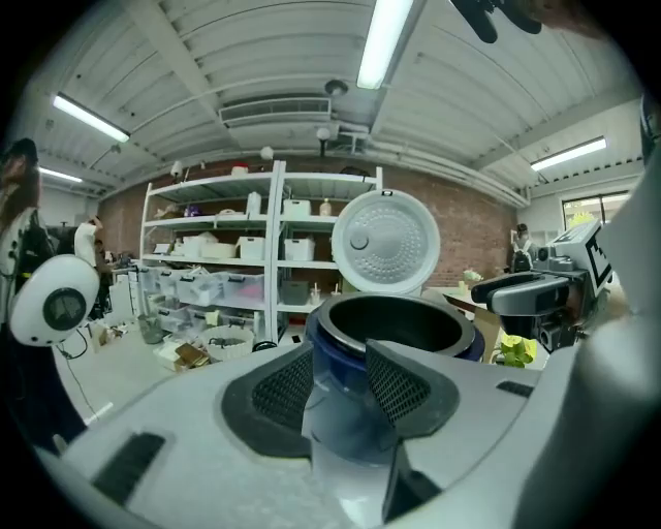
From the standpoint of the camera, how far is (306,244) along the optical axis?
1514 mm

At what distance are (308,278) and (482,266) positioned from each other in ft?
10.360

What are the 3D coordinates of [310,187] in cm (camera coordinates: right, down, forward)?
(-28.8, -85.5, 160.8)

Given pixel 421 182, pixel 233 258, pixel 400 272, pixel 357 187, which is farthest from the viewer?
pixel 421 182

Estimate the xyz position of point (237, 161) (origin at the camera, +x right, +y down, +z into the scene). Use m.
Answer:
(-1.465, -1.525, 1.829)

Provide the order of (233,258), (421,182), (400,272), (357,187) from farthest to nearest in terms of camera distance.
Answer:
(421,182) → (357,187) → (233,258) → (400,272)

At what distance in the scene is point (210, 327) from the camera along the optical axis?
1285mm

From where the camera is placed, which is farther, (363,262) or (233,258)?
(233,258)

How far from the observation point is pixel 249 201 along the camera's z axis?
4.553 ft

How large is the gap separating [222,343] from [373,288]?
148.2 centimetres

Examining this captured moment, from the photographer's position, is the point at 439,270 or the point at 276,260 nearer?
the point at 276,260

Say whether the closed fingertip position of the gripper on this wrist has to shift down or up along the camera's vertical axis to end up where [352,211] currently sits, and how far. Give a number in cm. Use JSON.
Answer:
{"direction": "up", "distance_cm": 18.9}

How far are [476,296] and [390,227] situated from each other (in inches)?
10.29

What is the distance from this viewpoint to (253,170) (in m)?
1.437

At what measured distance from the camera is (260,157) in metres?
1.856

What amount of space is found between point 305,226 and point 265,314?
100.9 cm

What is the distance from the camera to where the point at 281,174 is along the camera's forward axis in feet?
4.318

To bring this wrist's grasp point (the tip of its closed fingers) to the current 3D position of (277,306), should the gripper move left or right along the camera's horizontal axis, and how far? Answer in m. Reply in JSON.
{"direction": "left", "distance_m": 0.564}

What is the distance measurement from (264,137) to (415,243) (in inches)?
86.97

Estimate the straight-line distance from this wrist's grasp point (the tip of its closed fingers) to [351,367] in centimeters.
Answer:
4.4

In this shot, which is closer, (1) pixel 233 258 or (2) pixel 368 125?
(1) pixel 233 258

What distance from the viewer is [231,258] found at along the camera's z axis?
1.345 meters

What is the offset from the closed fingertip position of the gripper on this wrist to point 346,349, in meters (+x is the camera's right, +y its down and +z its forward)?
(0.002, 0.032, 0.036)

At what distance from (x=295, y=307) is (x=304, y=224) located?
2.746 feet

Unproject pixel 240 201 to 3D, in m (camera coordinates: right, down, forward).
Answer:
(-1.307, -0.856, 1.844)

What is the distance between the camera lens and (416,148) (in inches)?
77.57

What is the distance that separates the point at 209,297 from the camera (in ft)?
3.865
